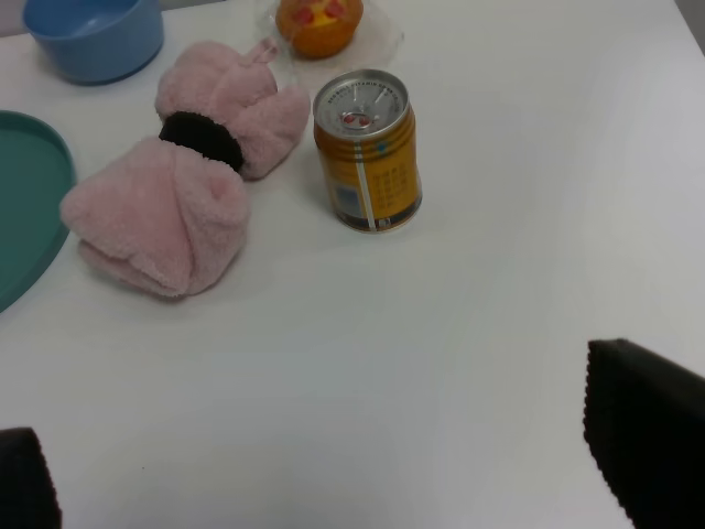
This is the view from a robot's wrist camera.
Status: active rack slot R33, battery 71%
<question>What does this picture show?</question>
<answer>A white tabletop with a few household items near the back, seen between two black gripper fingers.</answer>
<question>Check if the spot at pixel 364,234 is closer to camera than the spot at pixel 205,436. Return a boolean.</question>
<answer>false</answer>
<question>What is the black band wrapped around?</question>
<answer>A fluffy pink cloth</answer>
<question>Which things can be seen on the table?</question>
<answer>There is a blue bowl-like container, a green round item, a pink cloth with a black band, a gold can and an orange-yellow item in clear plastic.</answer>
<question>Which is farther away in this picture, the spot at pixel 263,44 or the can at 367,149? Answer in a sentence.</question>
<answer>The spot at pixel 263,44 is the more distant one.</answer>
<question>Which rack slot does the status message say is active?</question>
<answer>The active rack slot is R33.</answer>
